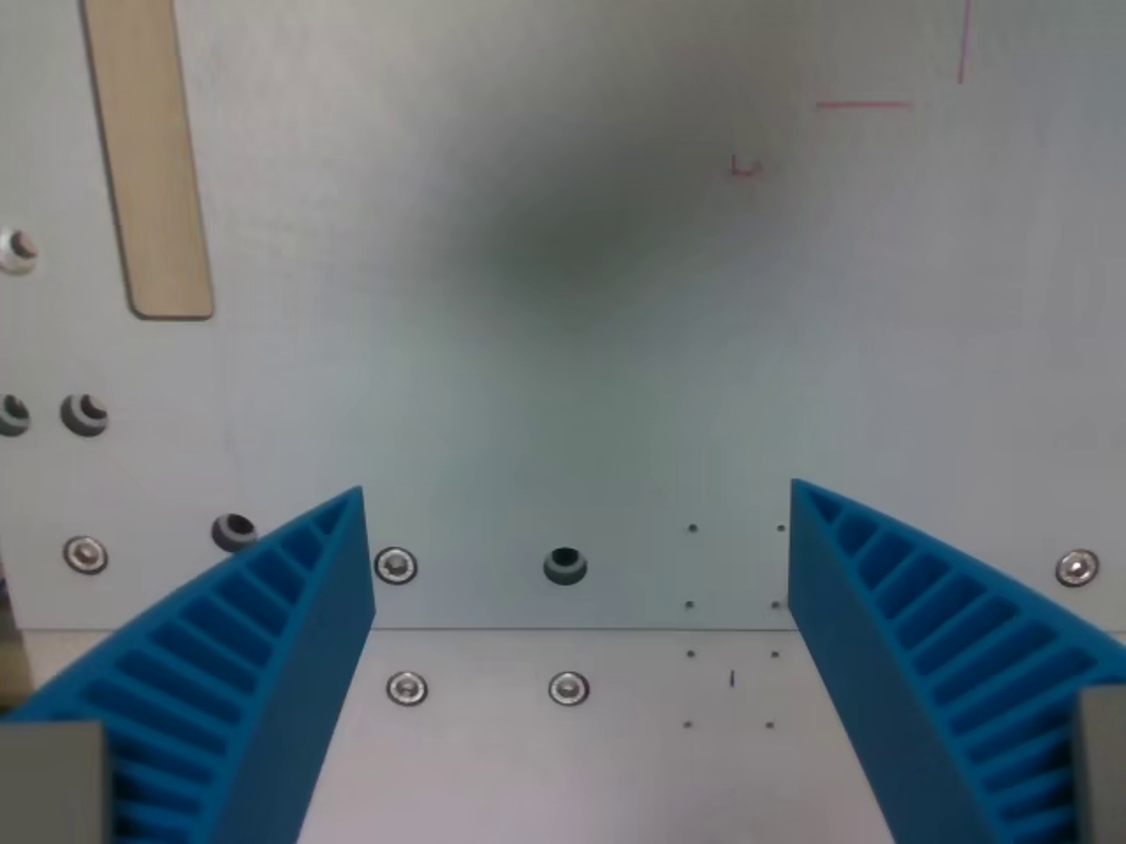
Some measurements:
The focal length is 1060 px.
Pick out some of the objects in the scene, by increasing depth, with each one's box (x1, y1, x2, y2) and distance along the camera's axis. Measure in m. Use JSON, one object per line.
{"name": "metal screw", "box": [63, 536, 107, 575], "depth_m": 0.443}
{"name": "metal screw", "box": [375, 547, 417, 586], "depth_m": 0.443}
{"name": "metal screw", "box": [1056, 549, 1100, 587], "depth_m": 0.447}
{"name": "metal screw", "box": [387, 672, 428, 707], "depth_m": 0.466}
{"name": "metal screw", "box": [549, 672, 589, 707], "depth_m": 0.467}

